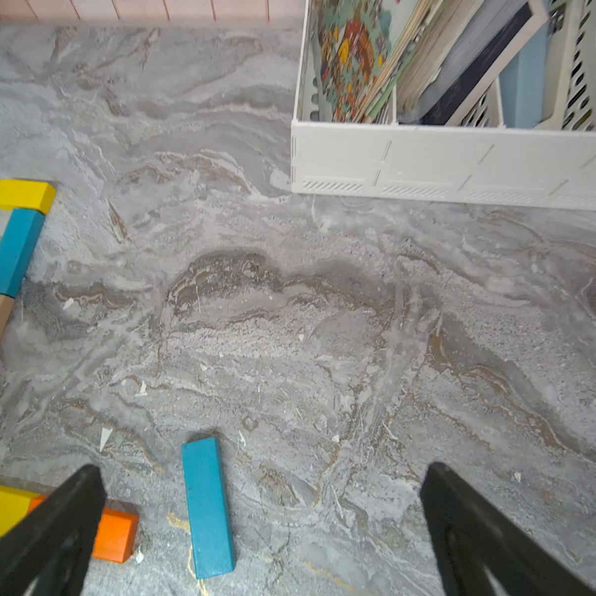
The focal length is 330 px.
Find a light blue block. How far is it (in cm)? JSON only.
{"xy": [213, 557], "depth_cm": 25.5}
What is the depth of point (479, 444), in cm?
27.7
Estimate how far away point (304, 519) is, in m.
0.271
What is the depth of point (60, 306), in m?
0.346
